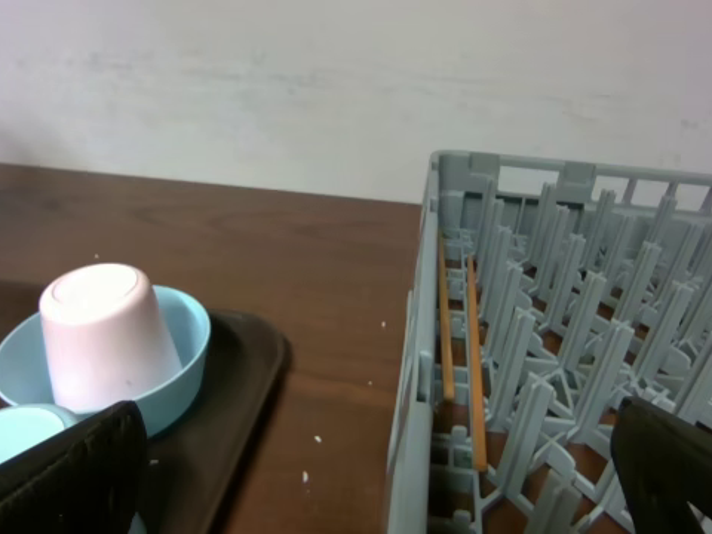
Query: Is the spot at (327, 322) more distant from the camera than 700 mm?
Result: Nope
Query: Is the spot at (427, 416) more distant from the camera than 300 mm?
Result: Nope
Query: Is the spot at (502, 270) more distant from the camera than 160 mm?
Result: Yep
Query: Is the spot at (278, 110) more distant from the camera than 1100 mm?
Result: Nope
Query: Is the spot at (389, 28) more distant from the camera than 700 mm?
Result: Nope
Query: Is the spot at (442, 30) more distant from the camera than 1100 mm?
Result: Nope
